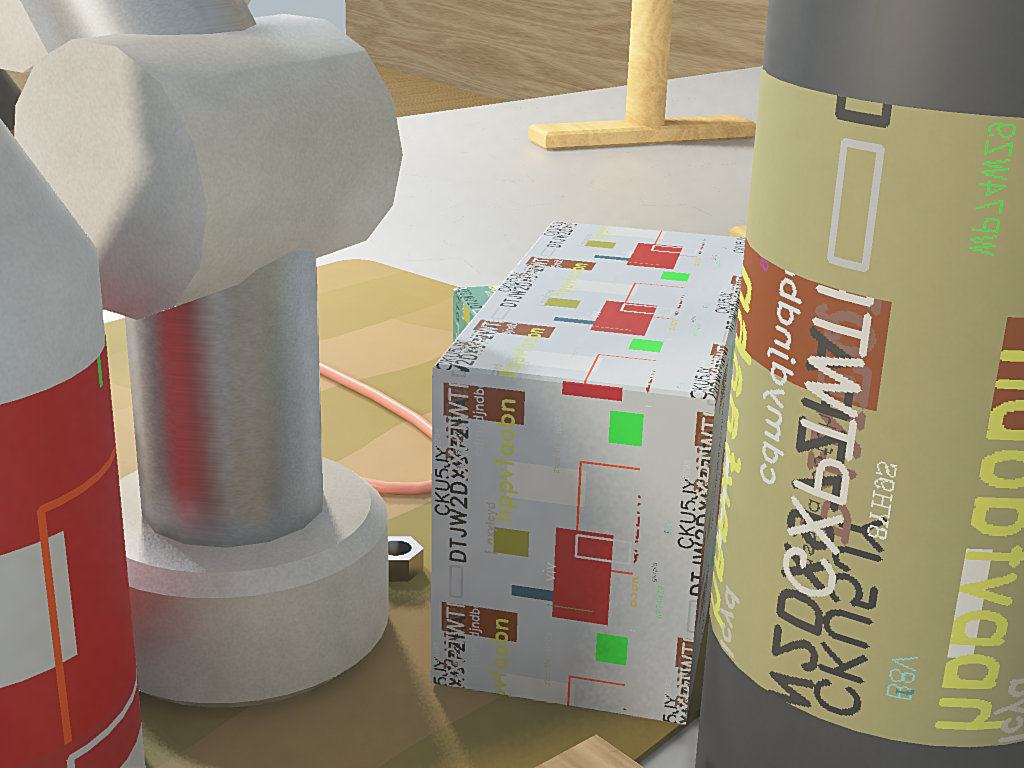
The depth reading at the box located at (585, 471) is 0.28 meters.
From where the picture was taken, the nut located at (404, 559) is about 0.35 meters away.
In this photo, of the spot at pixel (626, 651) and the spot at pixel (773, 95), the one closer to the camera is the spot at pixel (773, 95).
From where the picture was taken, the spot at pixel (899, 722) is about 0.23 meters away.
